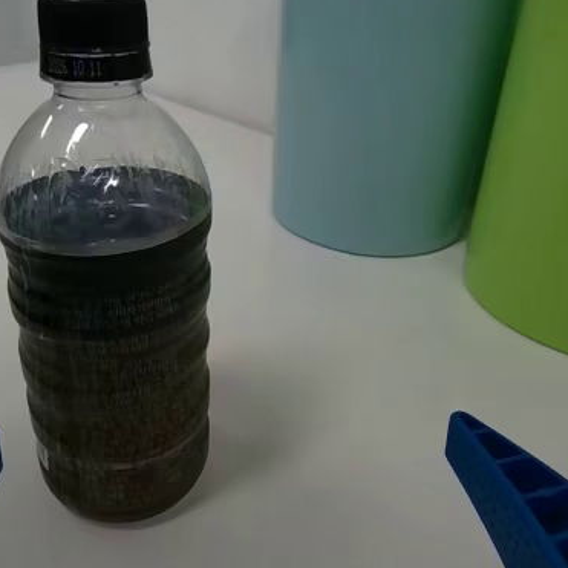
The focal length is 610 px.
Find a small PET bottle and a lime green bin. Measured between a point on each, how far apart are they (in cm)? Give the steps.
Small PET bottle: pixel (106, 271), depth ≈ 17.1 cm
Lime green bin: pixel (542, 124), depth ≈ 29.9 cm
Difference in the image plane ≈ 20.7 cm
Depth difference = 29.9 − 17.1 = 12.8 cm
Total distance = √(difference in the image plane² + depth difference²) = √(20.7² + 12.8²) = 24.3 cm
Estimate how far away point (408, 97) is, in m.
0.36
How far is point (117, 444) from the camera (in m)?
0.20
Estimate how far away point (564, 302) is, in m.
0.32
